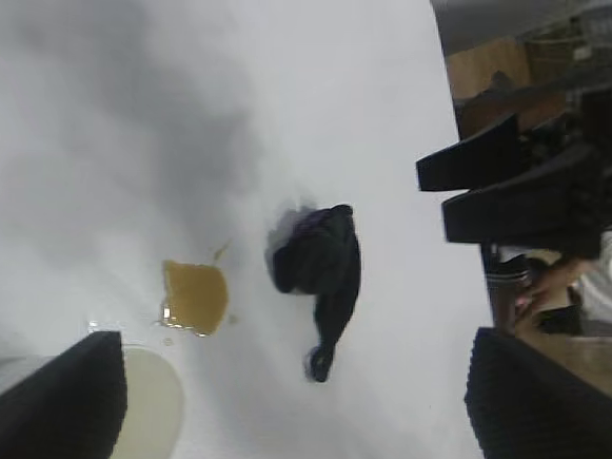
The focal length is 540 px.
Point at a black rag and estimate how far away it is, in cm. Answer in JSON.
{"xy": [318, 264], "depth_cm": 39.8}
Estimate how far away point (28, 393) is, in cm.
9.0
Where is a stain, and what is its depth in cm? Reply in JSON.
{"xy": [196, 301], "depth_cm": 34.6}
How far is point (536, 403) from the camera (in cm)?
9.4
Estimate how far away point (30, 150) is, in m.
0.274
